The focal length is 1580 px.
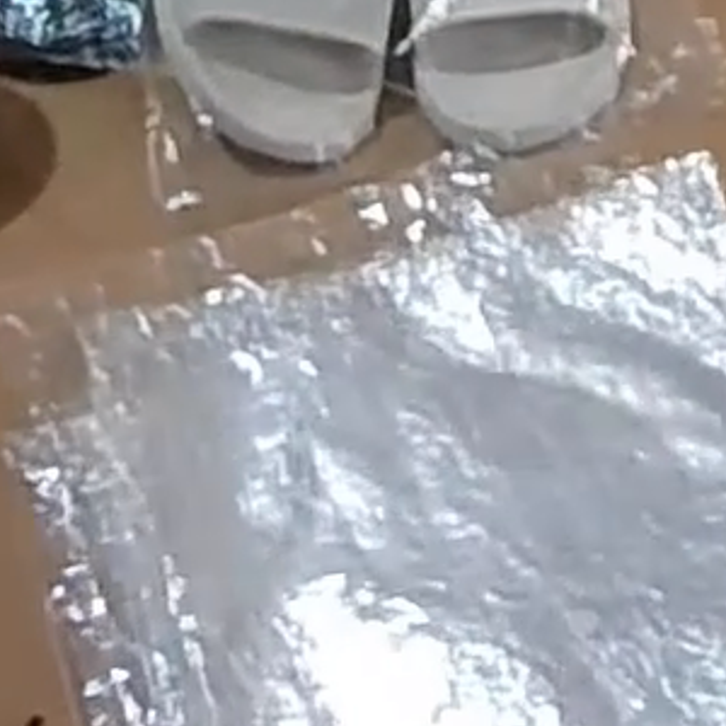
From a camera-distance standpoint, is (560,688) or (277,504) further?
(277,504)

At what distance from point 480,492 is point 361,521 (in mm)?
52

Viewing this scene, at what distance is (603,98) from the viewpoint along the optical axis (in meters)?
0.790

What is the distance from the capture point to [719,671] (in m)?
0.608

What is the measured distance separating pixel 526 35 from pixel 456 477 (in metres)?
0.244

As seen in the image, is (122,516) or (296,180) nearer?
(122,516)

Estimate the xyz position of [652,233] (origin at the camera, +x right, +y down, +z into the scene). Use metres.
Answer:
(0.133, -0.060, 0.722)

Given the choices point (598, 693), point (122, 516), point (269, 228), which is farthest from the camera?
point (269, 228)

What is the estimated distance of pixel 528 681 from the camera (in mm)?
620

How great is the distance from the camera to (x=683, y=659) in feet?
2.014

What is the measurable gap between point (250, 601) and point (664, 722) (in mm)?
176

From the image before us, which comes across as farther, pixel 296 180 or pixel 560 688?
pixel 296 180

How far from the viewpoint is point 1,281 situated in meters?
0.737

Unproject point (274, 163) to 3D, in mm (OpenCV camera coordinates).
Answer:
(-42, -96, 787)

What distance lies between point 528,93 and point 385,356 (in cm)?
16.6

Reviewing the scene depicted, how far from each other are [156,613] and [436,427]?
0.474ft

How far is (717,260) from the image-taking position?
71.2 centimetres

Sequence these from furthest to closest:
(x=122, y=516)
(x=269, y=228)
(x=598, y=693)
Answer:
1. (x=269, y=228)
2. (x=122, y=516)
3. (x=598, y=693)

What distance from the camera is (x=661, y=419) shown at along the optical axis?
0.681 m

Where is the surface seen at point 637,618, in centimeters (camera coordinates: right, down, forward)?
(11.0, 10.3, 62.8)

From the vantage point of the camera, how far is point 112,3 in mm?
849

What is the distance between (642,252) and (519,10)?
0.153 m

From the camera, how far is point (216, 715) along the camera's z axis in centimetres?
63.1
